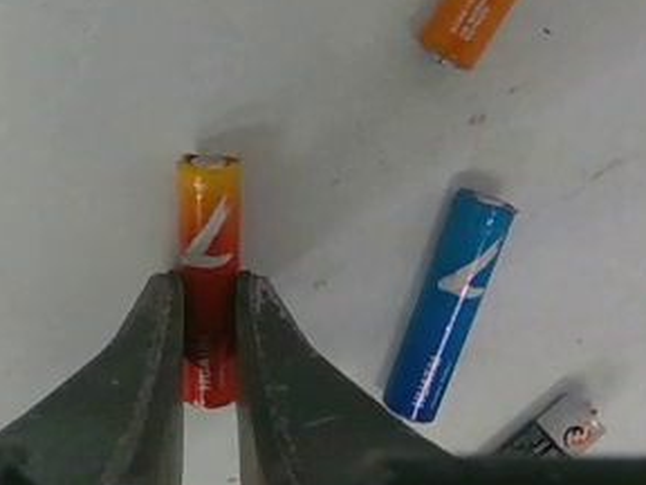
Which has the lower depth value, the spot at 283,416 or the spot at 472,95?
The spot at 283,416 sits closer.

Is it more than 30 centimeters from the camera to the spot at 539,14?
no

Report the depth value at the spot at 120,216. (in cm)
Close to 14.5 centimeters.

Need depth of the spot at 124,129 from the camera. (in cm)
14.0 centimeters or so.

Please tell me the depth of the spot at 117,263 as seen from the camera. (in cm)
Approximately 14.7 centimeters.

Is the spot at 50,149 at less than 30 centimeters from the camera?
yes

